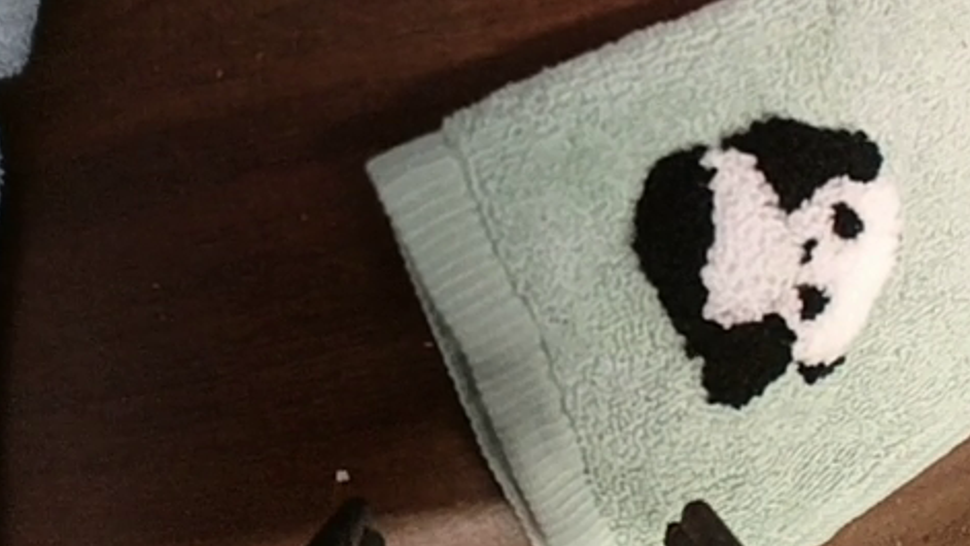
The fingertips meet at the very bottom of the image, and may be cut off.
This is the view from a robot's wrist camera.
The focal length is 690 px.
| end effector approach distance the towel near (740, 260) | 5.2 cm |
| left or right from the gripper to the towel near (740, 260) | right |
